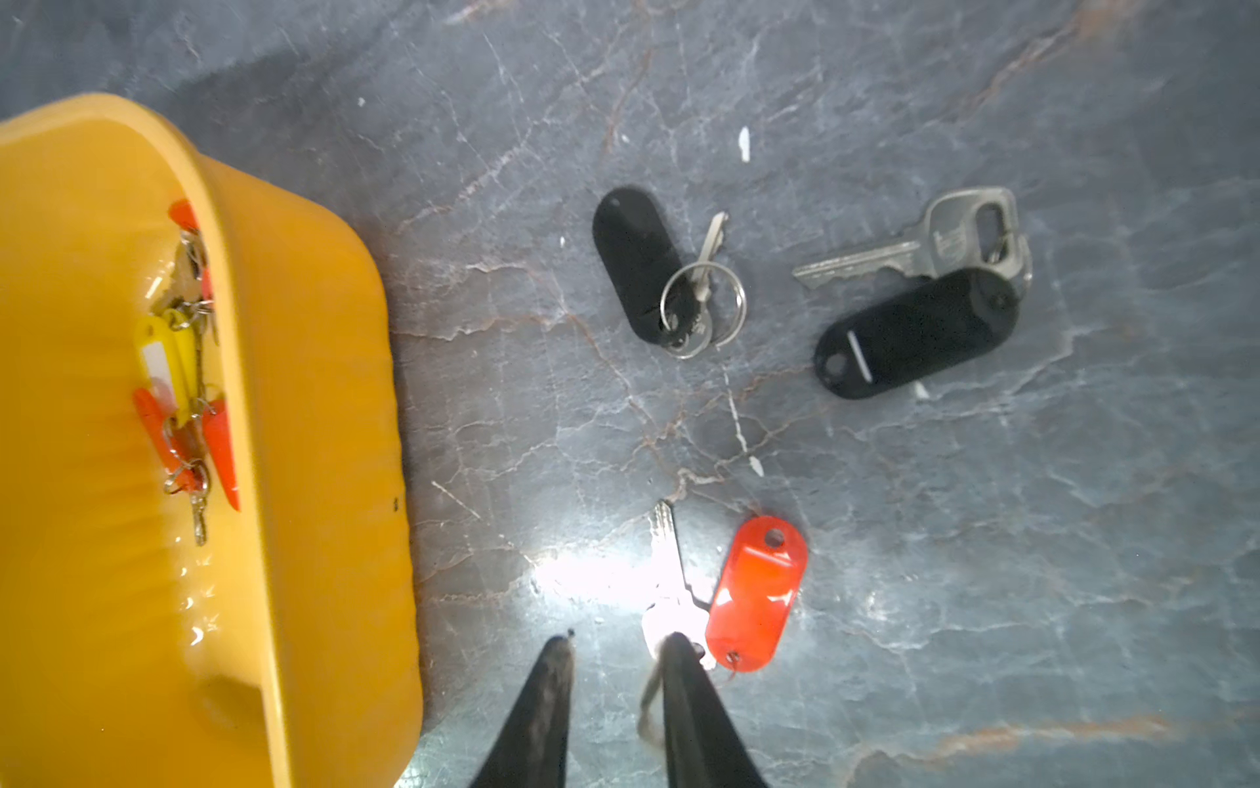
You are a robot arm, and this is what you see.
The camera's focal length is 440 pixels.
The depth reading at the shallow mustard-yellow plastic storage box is 22.0 centimetres.
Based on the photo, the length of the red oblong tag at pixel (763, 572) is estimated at 4.9 centimetres.
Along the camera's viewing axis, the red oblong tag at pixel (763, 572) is 13.7 centimetres out.
